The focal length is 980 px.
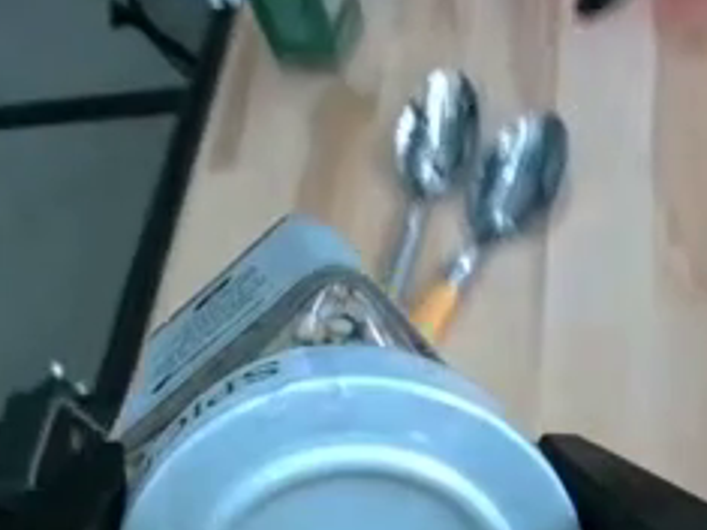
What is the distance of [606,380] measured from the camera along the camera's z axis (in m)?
0.400

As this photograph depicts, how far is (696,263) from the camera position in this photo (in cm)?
42.0

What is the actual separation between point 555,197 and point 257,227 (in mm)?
145

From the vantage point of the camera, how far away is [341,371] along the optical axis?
8.6 cm

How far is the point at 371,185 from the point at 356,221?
0.074ft

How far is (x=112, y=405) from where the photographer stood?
1.476 feet

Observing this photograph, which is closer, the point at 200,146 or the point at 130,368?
the point at 130,368

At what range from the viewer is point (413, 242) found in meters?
0.459

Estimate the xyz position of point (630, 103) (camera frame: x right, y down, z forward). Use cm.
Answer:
(12.8, -7.5, 47.8)

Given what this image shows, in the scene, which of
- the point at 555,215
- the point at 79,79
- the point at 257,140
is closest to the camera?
the point at 555,215

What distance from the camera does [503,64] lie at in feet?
1.684

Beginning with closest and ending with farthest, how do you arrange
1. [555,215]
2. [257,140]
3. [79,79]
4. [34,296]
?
[555,215]
[257,140]
[34,296]
[79,79]

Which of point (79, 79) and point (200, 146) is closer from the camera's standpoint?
point (200, 146)

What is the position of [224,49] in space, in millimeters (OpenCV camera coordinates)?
(-77, -126, 579)

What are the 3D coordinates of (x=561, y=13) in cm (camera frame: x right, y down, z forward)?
(10.5, -12.8, 52.5)

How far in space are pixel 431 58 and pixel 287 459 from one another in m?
0.467

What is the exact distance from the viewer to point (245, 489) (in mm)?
82

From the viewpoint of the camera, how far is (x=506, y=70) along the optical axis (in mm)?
510

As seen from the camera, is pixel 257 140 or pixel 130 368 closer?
pixel 130 368

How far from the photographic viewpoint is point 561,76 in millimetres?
499

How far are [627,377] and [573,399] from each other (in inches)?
0.89

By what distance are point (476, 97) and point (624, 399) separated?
18.1 centimetres

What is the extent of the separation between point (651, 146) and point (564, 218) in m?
0.053
